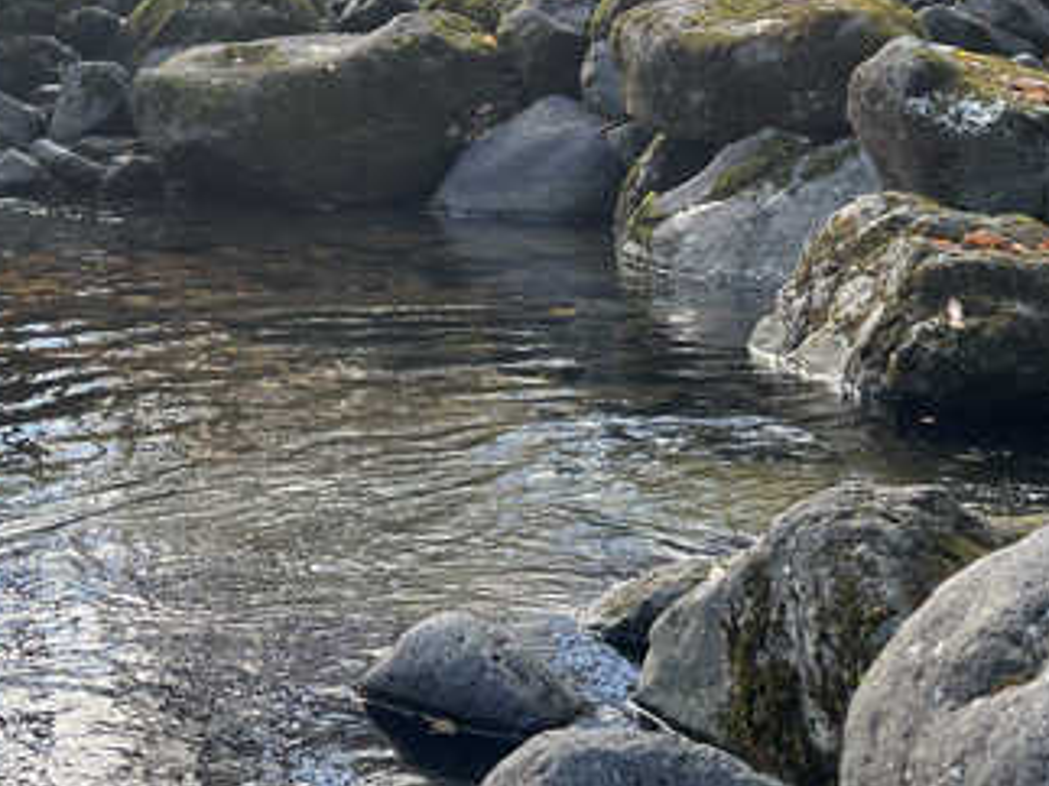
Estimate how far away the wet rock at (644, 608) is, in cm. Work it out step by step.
Edges: (710, 557), (627, 659)
Physical size ≈ 36.2 cm
Size in pixels = √((710 − 627)² + (659 − 557)²) = 132 px
Focal length ≈ 1990 px
Depth = focal length × physical size ÷ size in pixels = 1990 × 36.2 ÷ 132 = 545.7 cm
